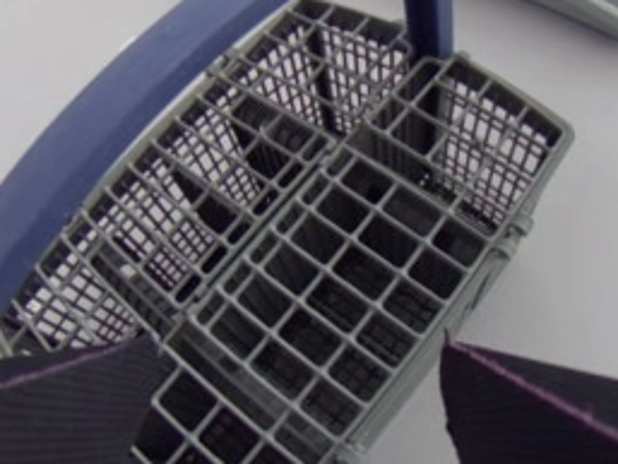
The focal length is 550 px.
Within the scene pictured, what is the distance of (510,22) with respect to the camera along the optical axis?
38.4 cm

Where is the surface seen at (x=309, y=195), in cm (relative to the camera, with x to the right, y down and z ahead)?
(0.0, -1.4, 20.6)

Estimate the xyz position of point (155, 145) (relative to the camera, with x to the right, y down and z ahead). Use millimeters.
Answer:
(-66, -37, 226)

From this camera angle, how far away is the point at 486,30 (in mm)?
383

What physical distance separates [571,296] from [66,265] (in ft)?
0.87

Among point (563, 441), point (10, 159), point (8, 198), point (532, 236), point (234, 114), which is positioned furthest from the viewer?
point (10, 159)

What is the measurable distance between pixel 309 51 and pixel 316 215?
9.1cm

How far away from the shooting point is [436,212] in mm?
194

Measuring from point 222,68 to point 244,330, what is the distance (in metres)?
0.12

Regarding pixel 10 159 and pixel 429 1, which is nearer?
pixel 429 1

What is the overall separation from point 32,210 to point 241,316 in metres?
0.10

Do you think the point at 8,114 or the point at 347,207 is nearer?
the point at 347,207

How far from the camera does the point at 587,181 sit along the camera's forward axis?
31.8 centimetres

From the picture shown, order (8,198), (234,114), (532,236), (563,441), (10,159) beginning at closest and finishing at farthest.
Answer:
1. (563,441)
2. (8,198)
3. (234,114)
4. (532,236)
5. (10,159)

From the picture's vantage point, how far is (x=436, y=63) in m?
0.22

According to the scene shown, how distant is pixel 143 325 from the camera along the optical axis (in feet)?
0.63

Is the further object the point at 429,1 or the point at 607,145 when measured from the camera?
the point at 607,145

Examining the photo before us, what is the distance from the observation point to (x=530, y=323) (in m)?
0.29

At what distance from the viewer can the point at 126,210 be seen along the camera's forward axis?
0.719 ft

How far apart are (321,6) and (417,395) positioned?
0.21m

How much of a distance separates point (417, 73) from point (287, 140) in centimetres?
6.4

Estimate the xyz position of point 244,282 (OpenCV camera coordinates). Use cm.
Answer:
(-2.3, 1.8, 19.3)

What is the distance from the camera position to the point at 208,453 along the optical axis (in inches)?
6.63
